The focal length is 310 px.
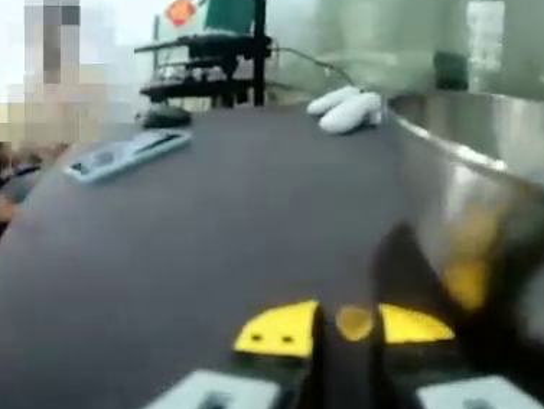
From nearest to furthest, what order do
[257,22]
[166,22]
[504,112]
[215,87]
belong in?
[504,112]
[257,22]
[215,87]
[166,22]

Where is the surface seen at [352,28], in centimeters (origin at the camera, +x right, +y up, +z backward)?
(22.4, 53.5, -78.8)

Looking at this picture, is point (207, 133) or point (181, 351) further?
point (207, 133)

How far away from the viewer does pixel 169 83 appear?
1.59 metres

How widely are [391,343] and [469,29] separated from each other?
2.025ft

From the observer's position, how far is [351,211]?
0.21 meters

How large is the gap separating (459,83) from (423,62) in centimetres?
11.5

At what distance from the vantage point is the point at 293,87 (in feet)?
4.15

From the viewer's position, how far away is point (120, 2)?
2424 millimetres

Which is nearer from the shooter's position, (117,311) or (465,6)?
(117,311)

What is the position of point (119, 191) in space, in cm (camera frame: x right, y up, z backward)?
(-14.3, 0.7, -25.6)

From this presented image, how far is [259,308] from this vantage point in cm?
13.5

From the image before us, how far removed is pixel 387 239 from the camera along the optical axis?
17.7 cm

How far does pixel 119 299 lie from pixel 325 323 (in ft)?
0.34

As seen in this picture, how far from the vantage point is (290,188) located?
0.25m

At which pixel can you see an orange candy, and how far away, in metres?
[352,321], 0.120 metres

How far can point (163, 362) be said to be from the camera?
0.353 feet

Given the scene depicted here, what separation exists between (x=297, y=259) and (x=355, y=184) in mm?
114
